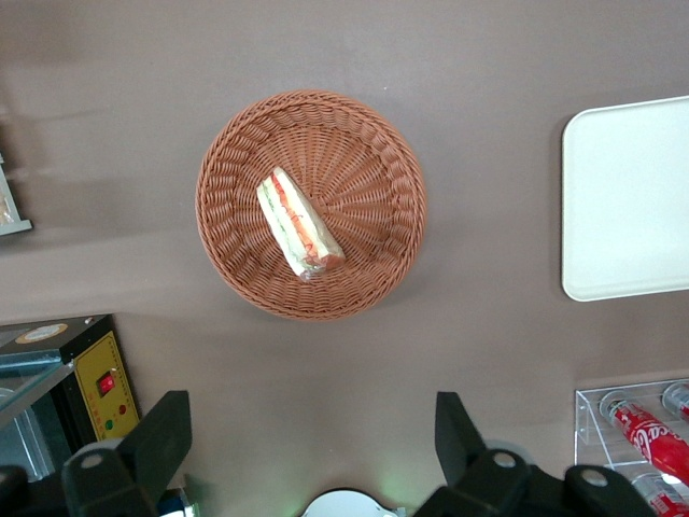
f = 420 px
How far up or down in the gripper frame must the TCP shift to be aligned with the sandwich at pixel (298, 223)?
In the gripper's frame, the vertical correction needed to align with the sandwich at pixel (298, 223) is 4.4 centimetres up.

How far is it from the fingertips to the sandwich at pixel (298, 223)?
The straight-line distance between the gripper tips and the sandwich at pixel (298, 223) is 34.8 centimetres.

